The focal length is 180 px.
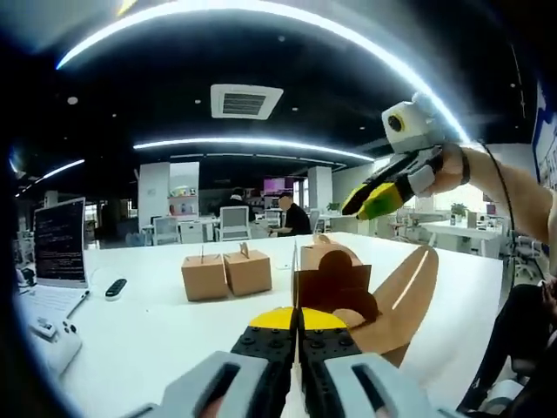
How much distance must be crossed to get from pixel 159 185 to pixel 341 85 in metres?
4.88

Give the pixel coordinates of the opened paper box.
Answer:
(348, 292)

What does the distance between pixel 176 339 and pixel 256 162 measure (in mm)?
5706

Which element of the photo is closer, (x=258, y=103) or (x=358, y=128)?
(x=258, y=103)

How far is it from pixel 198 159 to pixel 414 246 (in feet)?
17.51

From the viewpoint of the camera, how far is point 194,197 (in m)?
3.53

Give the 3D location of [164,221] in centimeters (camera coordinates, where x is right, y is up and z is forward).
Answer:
(-217.6, 5.7, 260.7)

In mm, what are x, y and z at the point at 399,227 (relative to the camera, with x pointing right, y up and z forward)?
(2778, -73, 4227)

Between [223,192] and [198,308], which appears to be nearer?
[198,308]

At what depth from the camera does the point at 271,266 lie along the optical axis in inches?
24.22

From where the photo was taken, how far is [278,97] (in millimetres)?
2049

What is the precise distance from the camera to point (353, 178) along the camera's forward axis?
5907mm

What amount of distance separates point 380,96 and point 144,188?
5.82 meters

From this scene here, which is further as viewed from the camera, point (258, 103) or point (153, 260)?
point (258, 103)

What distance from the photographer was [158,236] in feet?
8.30

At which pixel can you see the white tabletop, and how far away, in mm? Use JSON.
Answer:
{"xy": [157, 318], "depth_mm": 252}

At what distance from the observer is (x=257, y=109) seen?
230.7 cm

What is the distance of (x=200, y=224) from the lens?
2890 millimetres

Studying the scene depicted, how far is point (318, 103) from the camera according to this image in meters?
2.35
